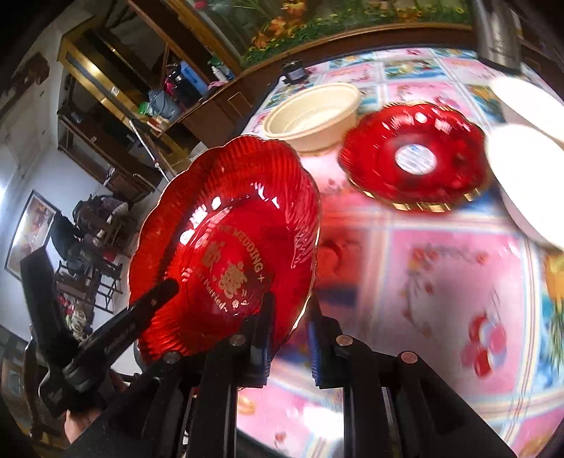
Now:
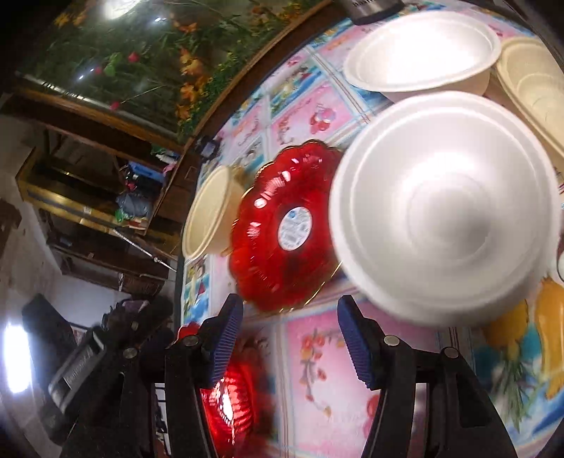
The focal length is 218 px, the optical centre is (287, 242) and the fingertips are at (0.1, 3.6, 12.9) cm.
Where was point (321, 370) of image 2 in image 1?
[429, 283]
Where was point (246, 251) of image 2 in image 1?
[363, 152]
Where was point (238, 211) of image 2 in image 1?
[359, 122]
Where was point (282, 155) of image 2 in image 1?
[419, 106]
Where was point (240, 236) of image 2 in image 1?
[358, 139]
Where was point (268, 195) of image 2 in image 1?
[395, 124]
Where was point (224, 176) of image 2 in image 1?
[350, 90]
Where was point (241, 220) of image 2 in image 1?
[362, 129]
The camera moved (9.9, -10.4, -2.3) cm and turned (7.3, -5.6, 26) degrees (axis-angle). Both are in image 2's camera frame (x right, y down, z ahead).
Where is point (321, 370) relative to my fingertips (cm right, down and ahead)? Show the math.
In image 1: (429, 283)
Lens distortion: too large to triangulate
Depth by eye ≈ 14.6 cm
Right of the camera ≈ 2.6 cm
Down from the camera ≈ 9.9 cm
From the fingertips = (right, down, depth) − fingertips = (2.6, 9.9, 14.6) − (0.1, 3.6, 12.9) = (2.5, 6.3, 1.7) cm
If I closed now, would that point be between the fingertips? no
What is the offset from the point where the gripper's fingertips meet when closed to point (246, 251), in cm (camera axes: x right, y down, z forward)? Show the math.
In image 1: (363, 152)
Lens distortion: too large to triangulate
Depth by eye ≈ 23.3 cm
Right of the camera = (x − centre x) × depth ÷ focal length = (246 − 287) × 23.3 ÷ 218 = -4.4 cm
Down from the camera = (y − centre y) × depth ÷ focal length = (251 − 242) × 23.3 ÷ 218 = 1.0 cm
From the fingertips = (right, down, depth) − fingertips = (-4.4, 1.0, 23.3) − (0.1, 3.6, 12.9) = (-4.5, -2.6, 10.4) cm
If I closed now, would that point be between the fingertips? no
